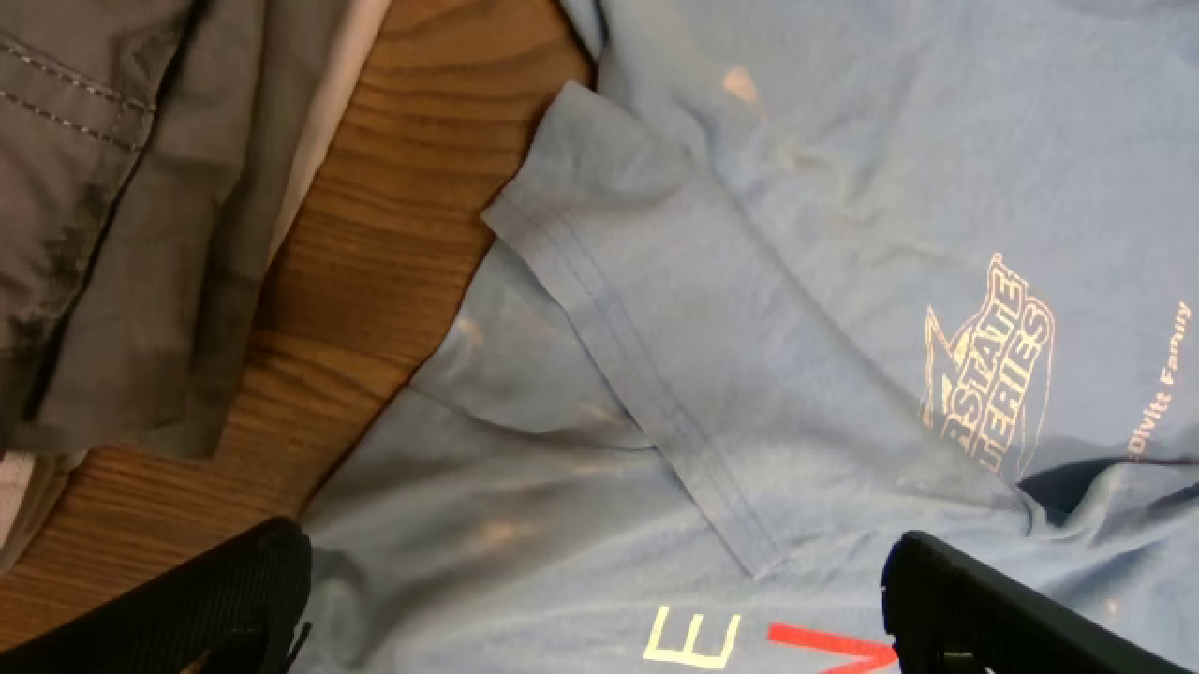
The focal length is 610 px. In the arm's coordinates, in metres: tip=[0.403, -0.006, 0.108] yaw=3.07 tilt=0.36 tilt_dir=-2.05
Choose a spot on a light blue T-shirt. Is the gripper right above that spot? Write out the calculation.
Light blue T-shirt: pixel (821, 337)
Going straight down, the gripper lands at: (548, 394)
Error right in the picture ≈ 0.098 m
Error up in the picture ≈ 0.019 m
Picture right, in the arm's axes = (cos(yaw), sin(yaw)) = (cos(3.07), sin(3.07)) = (-0.997, 0.072)
Picture up, in the arm's axes = (-sin(yaw), cos(yaw)) = (-0.072, -0.997)
Move = error right · picture right + error up · picture up = 0.098 · (-0.997, 0.072) + 0.019 · (-0.072, -0.997) = (-0.099, -0.012) m
Target = tip + move = (0.403, -0.006) + (-0.099, -0.012) = (0.304, -0.018) m
Distance to move = √((-0.099)² + (-0.012)²) = 0.100 m
Lined up (within 0.02 m)? 0.100 ≥ 0.02, so no
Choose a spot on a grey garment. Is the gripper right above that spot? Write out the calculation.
Grey garment: pixel (139, 362)
Going straight down, the gripper lands at: (548, 394)
Error right in the picture ≈ -0.092 m
Error up in the picture ≈ 0.022 m
Picture right, in the arm's axes = (cos(yaw), sin(yaw)) = (cos(3.07), sin(3.07)) = (-0.997, 0.072)
Picture up, in the arm's axes = (-sin(yaw), cos(yaw)) = (-0.072, -0.997)
Move = error right · picture right + error up · picture up = -0.092 · (-0.997, 0.072) + 0.022 · (-0.072, -0.997) = (0.090, -0.029) m
Target = tip + move = (0.403, -0.006) + (0.090, -0.029) = (0.493, -0.035) m
Distance to move = √(0.090² + (-0.029)²) = 0.095 m
Lined up (within 0.02 m)? 0.095 ≥ 0.02, so no
